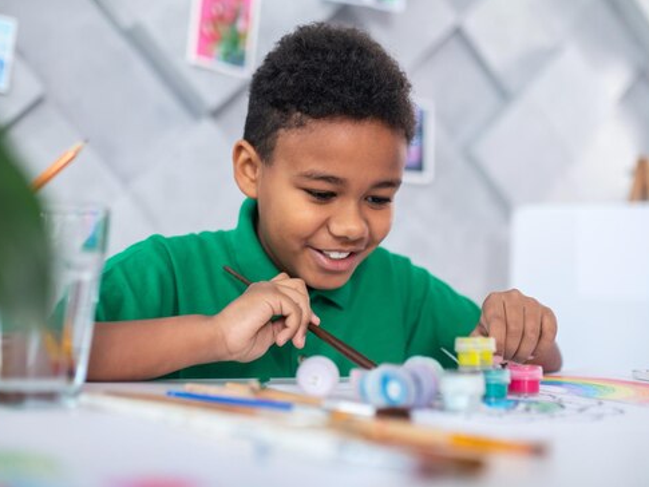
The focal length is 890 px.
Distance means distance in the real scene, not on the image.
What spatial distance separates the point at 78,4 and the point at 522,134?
3.19ft

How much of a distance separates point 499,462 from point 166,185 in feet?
3.98

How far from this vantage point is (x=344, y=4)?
167cm

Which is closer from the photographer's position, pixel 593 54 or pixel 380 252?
pixel 380 252

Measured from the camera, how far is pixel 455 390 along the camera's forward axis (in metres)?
0.49

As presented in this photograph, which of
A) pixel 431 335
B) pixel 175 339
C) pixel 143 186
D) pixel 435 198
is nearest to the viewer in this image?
pixel 175 339

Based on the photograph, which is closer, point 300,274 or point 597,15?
point 300,274

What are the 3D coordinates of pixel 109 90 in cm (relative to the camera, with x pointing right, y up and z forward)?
(-35, 25, 142)

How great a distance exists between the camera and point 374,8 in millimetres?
1703

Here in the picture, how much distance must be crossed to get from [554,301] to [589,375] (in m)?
0.82

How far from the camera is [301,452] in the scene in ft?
1.07

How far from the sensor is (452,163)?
71.8 inches

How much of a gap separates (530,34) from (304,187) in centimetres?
121

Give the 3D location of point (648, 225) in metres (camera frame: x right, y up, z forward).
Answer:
(0.55, 0.03, 1.54)

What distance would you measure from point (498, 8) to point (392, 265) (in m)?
0.98

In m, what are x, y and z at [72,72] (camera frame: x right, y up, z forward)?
(-0.40, 0.27, 1.39)

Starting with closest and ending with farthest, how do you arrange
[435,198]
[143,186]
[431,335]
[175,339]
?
[175,339], [431,335], [143,186], [435,198]

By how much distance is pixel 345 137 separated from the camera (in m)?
0.86

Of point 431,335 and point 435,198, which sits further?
point 435,198

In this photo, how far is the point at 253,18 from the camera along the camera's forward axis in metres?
1.55

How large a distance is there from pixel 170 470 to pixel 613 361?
132cm

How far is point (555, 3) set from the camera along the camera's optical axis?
6.41ft

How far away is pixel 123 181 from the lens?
4.74 feet
